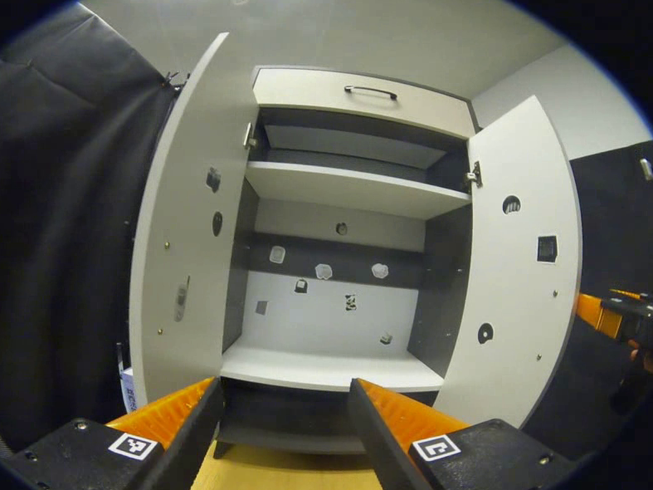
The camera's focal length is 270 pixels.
Measure how far the point at [128, 357] and the point at [130, 267] are from each other. (Unit: inches) 14.5 in
camera to the point at [496, 147] distance pls
(Unit: inches) 15.4 in
how far the point at [460, 124] from the point at [181, 258]
(Unit: inches) 23.6 in
What's the camera's distance to the point at [181, 258] in inches? 10.0 in
Tell me if the point at [130, 267] is nearer to the camera than 39 in. Yes
Say the depth of the point at [109, 258]. (Unit: inches) 22.5 in
